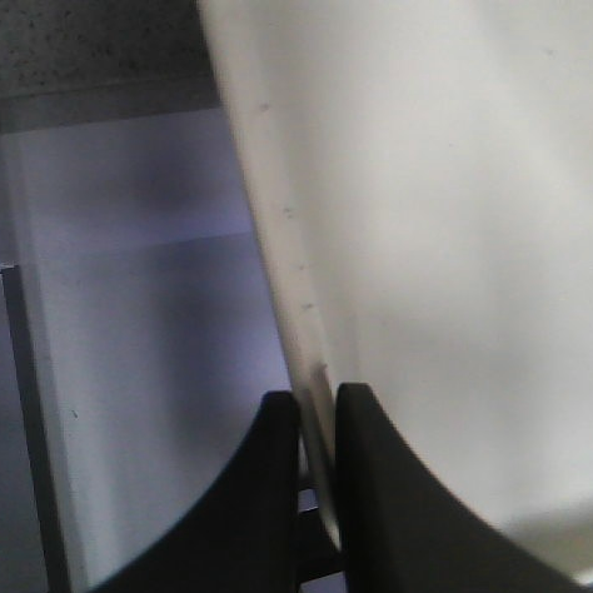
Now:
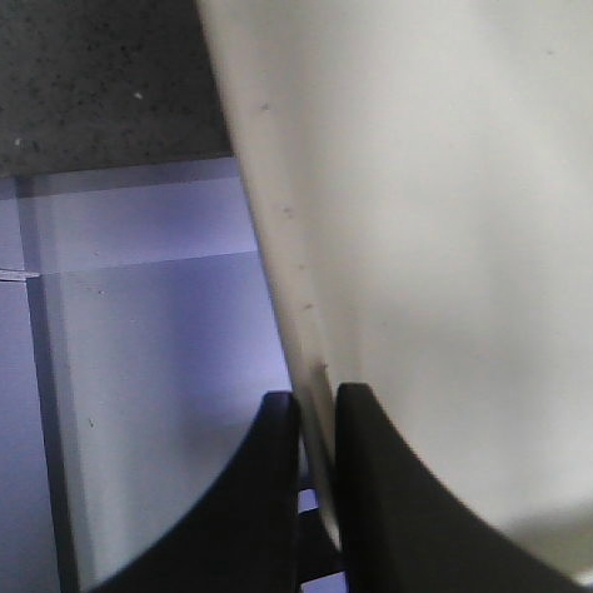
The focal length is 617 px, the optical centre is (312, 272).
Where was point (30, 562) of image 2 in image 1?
[17, 554]
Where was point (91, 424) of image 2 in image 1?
[75, 416]
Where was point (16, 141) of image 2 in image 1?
out of view
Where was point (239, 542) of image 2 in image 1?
on the gripper
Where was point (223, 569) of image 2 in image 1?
on the gripper
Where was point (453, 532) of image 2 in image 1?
on the gripper
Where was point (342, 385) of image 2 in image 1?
on the gripper
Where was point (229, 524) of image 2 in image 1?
on the gripper
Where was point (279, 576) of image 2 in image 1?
on the gripper
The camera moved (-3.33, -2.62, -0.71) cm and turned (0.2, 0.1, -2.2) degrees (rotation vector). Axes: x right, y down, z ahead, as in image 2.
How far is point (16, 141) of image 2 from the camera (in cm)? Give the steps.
In image 1: out of view, so can't triangulate
Depth by eye ≈ 21.9 cm
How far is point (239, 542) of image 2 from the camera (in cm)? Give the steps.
In image 1: it moves with the camera, so can't triangulate
Depth by eye ≈ 6.8 cm
